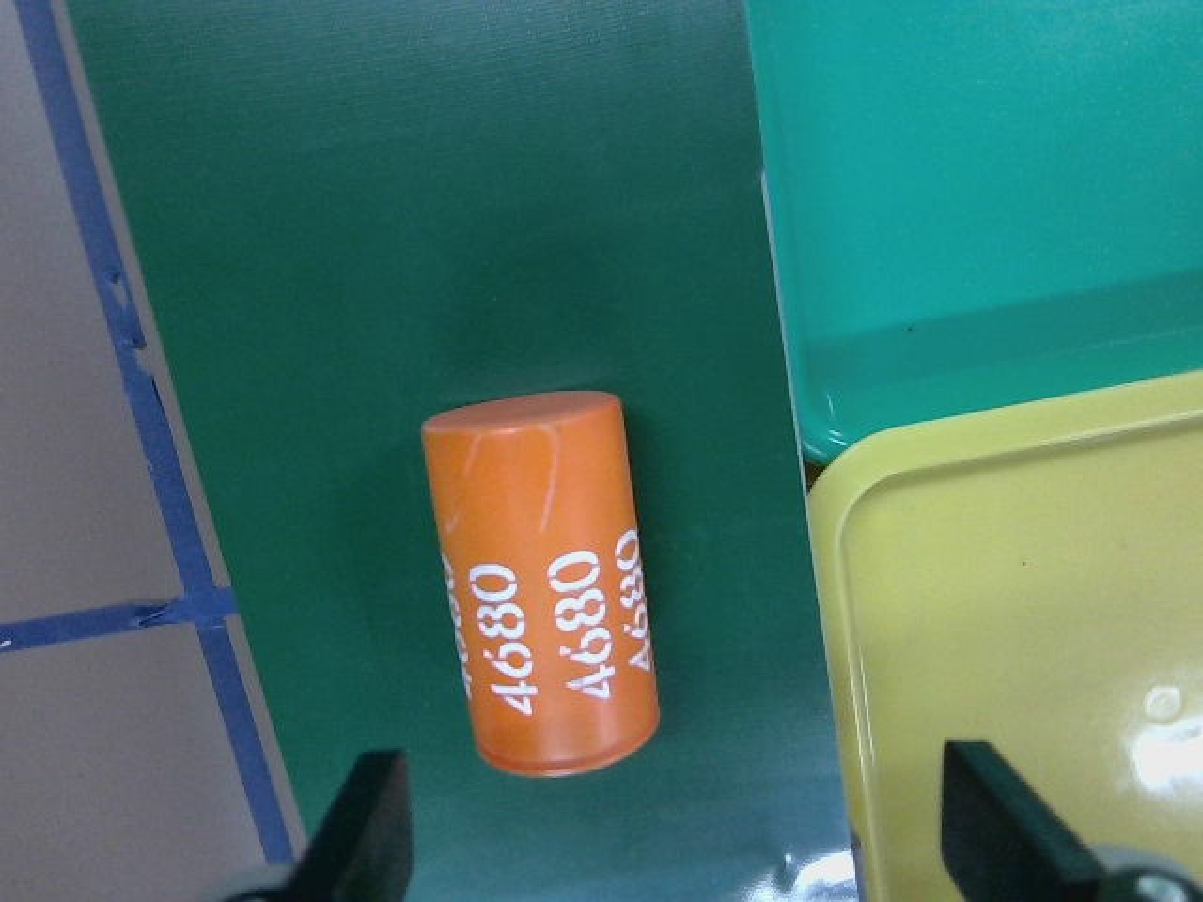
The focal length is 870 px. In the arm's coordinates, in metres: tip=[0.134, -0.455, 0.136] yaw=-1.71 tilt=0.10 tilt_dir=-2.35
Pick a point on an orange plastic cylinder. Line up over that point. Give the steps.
Orange plastic cylinder: at (529, 470)
Spot straight below the gripper: (643, 674)
Error right in the image ~ -0.024 m
Error up in the image ~ 0.051 m
Image right, in the arm's axes = (cos(yaw), sin(yaw)) = (cos(-1.71), sin(-1.71)) = (-0.139, -0.990)
Image up, in the arm's axes = (-sin(yaw), cos(yaw)) = (0.990, -0.139)
Move = error right * image right + error up * image up = -0.024 * (-0.139, -0.990) + 0.051 * (0.990, -0.139) = (0.054, 0.017) m
New position = tip + move = (0.134, -0.455) + (0.054, 0.017) = (0.188, -0.438) m
Distance to move = sqrt(0.054**2 + 0.017**2) = 0.057 m
Lined up before moving (within 0.02 m)? 0.057 >= 0.02, so no
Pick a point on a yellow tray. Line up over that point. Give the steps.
Yellow tray: at (1008, 553)
Spot straight below the gripper: (643, 674)
Error right in the image ~ 0.140 m
Error up in the image ~ -0.007 m, ignoring height (the point only appears above the landing spot because of the viewpoint)
Image right, in the arm's axes = (cos(yaw), sin(yaw)) = (cos(-1.71), sin(-1.71)) = (-0.139, -0.990)
Image up, in the arm's axes = (-sin(yaw), cos(yaw)) = (0.990, -0.139)
Move = error right * image right + error up * image up = 0.140 * (-0.139, -0.990) + (-0.007) * (0.990, -0.139) = (-0.026, -0.138) m
New position = tip + move = (0.134, -0.455) + (-0.026, -0.138) = (0.108, -0.593) m
Distance to move = sqrt((-0.026)**2 + (-0.138)**2) = 0.140 m
Lined up before moving (within 0.02 m)? 0.140 >= 0.02, so no
